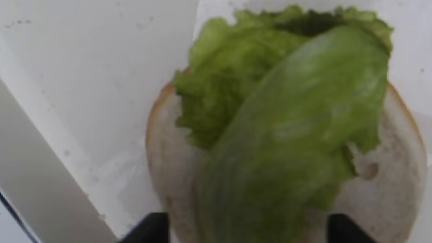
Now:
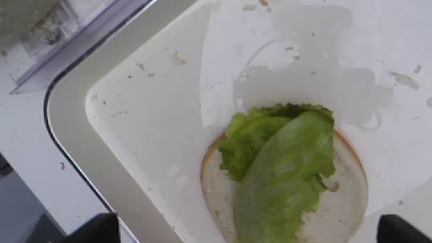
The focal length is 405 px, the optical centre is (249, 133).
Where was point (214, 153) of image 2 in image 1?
[169, 99]
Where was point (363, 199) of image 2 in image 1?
[417, 196]
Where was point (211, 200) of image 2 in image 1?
[160, 179]
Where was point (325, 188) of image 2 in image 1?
[353, 173]
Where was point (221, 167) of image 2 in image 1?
[180, 123]
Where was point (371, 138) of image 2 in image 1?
out of view
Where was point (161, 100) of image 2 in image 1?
[86, 3]
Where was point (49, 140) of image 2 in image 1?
out of view
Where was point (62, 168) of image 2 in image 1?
out of view
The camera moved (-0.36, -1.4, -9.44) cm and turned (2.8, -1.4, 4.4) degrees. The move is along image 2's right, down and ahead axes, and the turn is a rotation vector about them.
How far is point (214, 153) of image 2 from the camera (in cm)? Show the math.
Match in image 1: (169, 99)
Lens distortion: small
Without the rotation = (169, 99) rotated by (-2.8, 1.4, -4.4) degrees = (178, 125)
Parallax in x = 178 - 214 = -36 px
Pixels from centre = 178 - 249 = -71 px
Depth = (focal length × move right - pixels from centre × move ahead) / parallax = (405 × (-0.36) - (-71) × (-9.44)) / (-36) = (-145.8 - 670.24) / (-36) = -816.04 / (-36) = 22.7 cm
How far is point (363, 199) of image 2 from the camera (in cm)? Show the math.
Match in image 1: (417, 196)
Lens distortion: small
Without the rotation = (417, 196) rotated by (-2.8, 1.4, -4.4) degrees = (435, 203)
Parallax in x = 435 - 363 = 72 px
Pixels from centre = 435 - 249 = 186 px
Depth = (focal length × move right - pixels from centre × move ahead) / parallax = (405 × (-0.36) - 186 × (-9.44)) / 72 = (-145.8 - (-1755.84)) / 72 = 1610.04 / 72 = 22.4 cm
